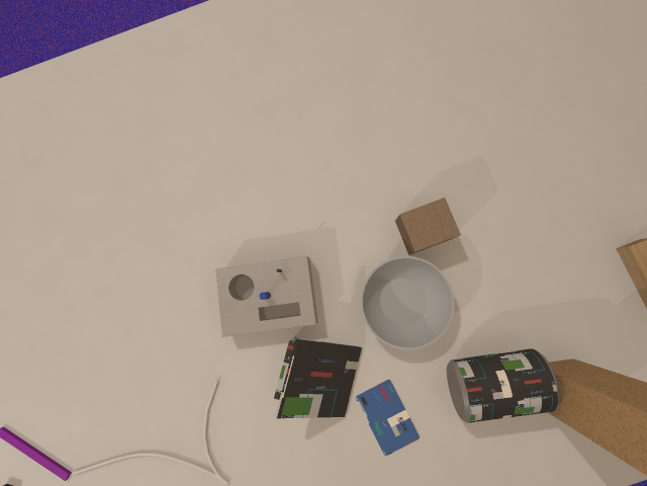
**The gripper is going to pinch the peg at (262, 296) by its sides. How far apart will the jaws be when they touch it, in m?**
0.010

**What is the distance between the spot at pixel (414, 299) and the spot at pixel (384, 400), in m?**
0.144

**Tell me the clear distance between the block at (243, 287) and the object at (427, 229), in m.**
0.134

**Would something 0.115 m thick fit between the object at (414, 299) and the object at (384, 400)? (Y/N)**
N

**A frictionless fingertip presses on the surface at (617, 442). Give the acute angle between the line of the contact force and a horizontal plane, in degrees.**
0

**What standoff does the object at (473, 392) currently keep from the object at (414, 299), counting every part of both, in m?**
0.031

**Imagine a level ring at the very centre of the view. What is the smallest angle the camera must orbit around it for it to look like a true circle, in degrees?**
8

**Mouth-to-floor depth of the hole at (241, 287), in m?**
0.031

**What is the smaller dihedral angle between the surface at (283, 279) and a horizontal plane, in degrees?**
0

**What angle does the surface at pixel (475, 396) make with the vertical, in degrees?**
87

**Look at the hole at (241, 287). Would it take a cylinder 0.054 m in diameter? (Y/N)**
N

